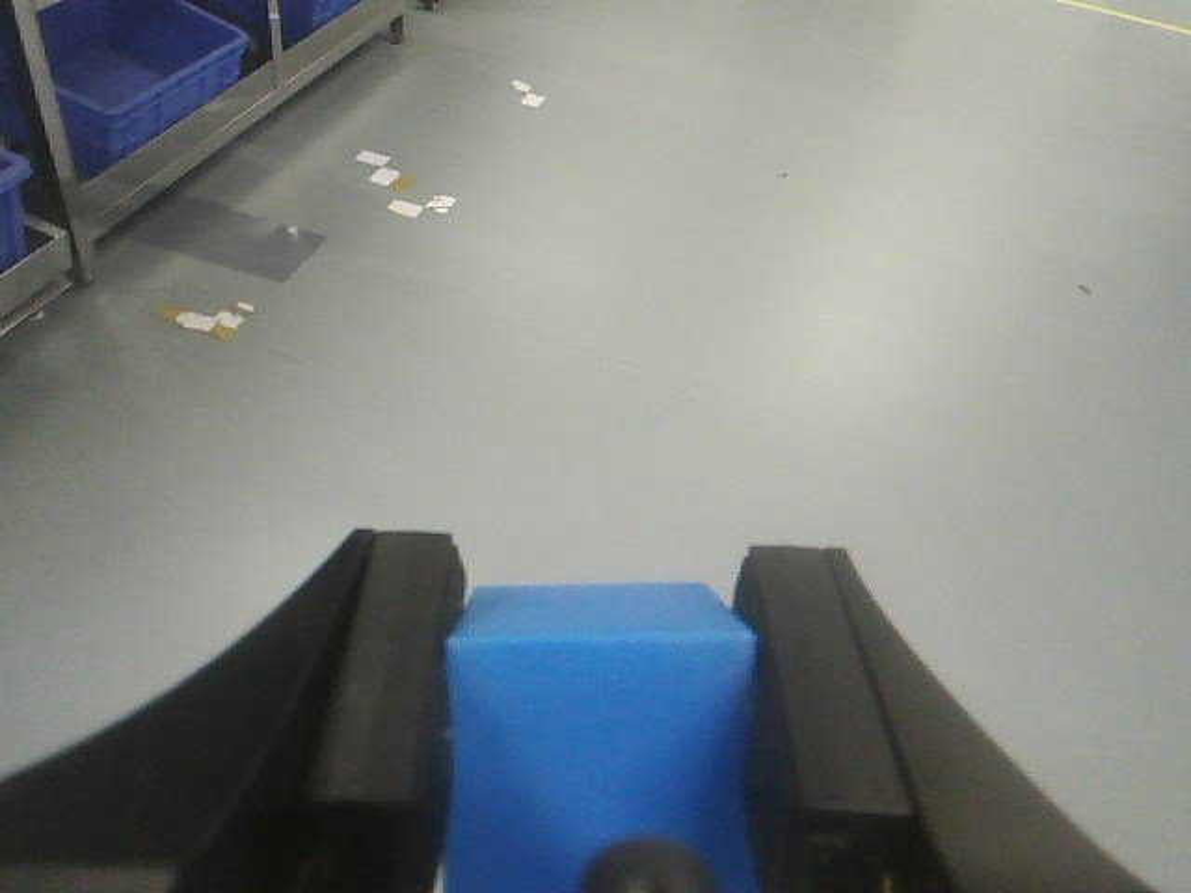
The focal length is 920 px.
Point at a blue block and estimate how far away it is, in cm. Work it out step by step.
Pixel: (600, 746)
Edge pixels: (602, 585), (602, 849)
Size in the image = 849 − 585 = 264 px
Actual size ≈ 3.3 cm
Distance = focal length × actual size ÷ size in the image = 920 × 3.3 ÷ 264 = 11.5 cm
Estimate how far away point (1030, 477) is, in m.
1.555
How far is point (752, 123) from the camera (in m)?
2.376
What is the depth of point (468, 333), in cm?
166.3
